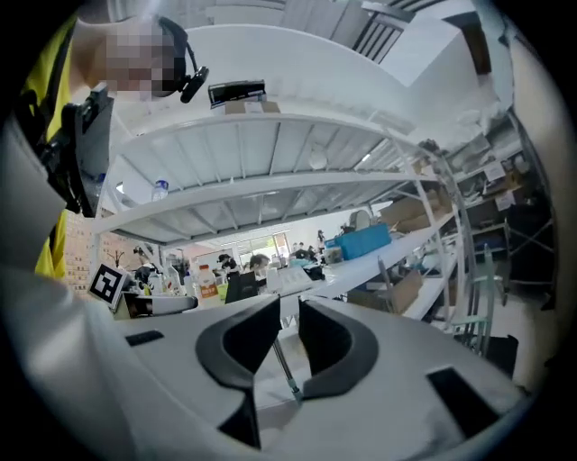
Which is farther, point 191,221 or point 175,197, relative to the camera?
point 191,221

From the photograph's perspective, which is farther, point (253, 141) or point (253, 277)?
point (253, 141)

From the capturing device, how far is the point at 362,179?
0.593m

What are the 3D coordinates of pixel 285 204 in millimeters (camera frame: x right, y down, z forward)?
(-22, -140, 801)

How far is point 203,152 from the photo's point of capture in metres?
0.690

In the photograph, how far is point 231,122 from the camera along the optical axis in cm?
52.7

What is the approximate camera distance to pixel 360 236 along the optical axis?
757 millimetres

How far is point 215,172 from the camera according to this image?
899 millimetres

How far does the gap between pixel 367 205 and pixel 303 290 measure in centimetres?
126.9

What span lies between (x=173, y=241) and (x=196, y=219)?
49.4cm

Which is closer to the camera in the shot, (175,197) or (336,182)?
(175,197)

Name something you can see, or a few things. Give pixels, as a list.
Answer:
- thin pole [286,373]

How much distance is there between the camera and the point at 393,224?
1060mm

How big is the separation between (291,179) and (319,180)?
11.8 centimetres

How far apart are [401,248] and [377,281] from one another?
27.6 cm

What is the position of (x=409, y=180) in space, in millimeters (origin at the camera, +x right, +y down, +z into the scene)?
(864, -342, 755)

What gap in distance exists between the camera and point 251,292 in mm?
449

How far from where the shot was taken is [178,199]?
1.234 feet
